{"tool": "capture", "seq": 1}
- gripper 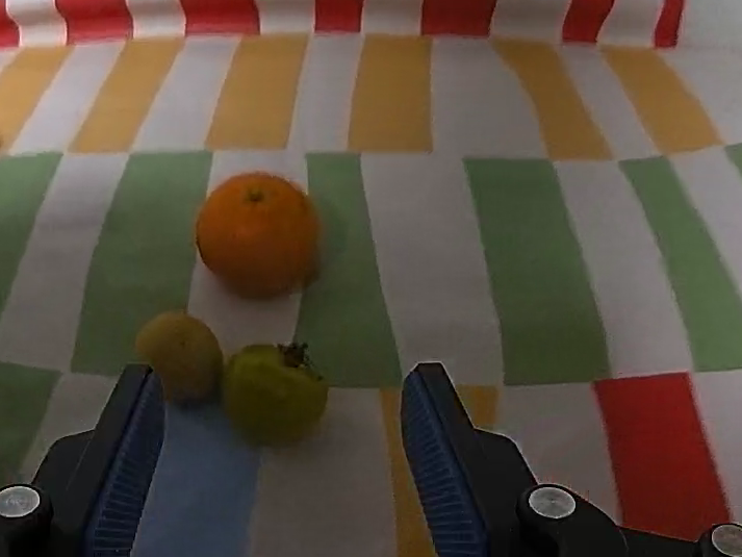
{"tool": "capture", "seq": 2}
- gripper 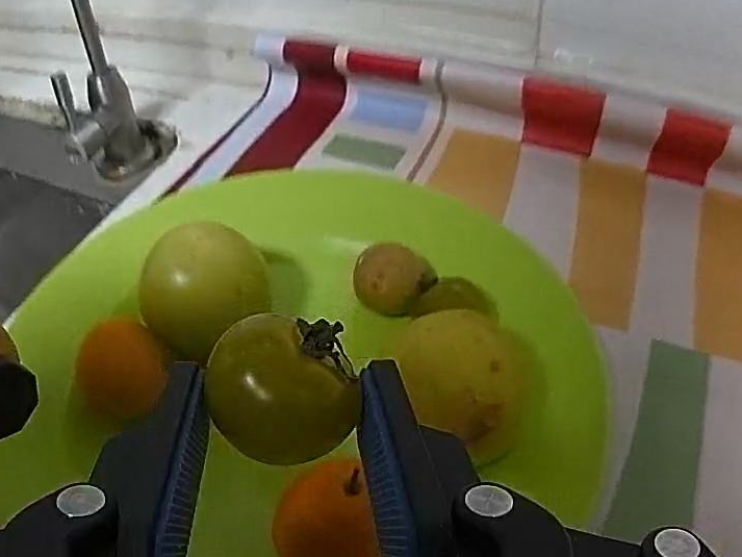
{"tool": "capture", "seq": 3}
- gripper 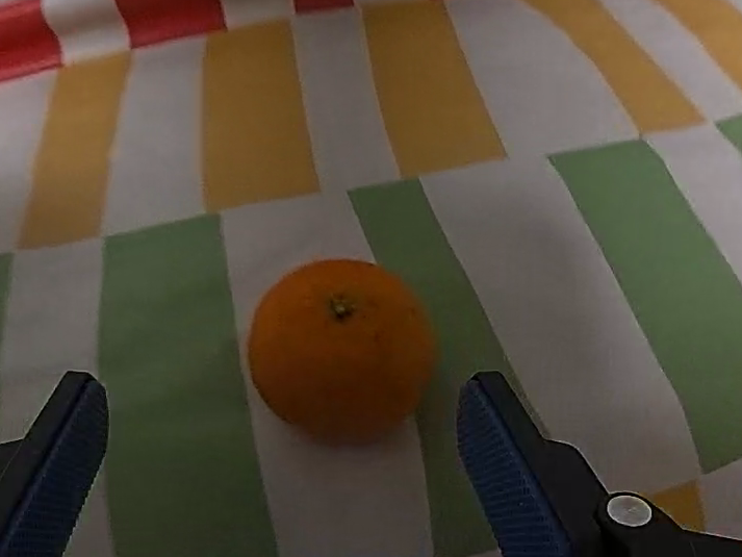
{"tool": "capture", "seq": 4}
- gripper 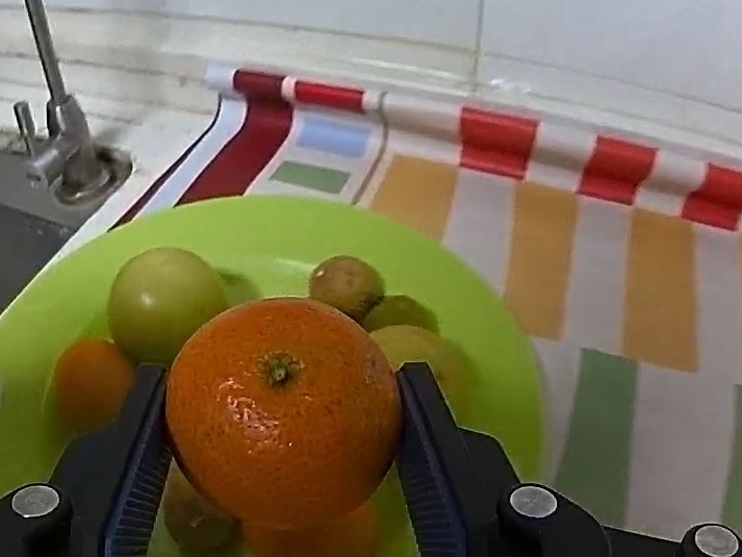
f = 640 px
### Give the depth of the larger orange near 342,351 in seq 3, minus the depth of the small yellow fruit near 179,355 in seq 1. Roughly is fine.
-2 inches

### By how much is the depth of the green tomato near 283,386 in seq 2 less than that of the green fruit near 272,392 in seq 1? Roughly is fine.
2 inches

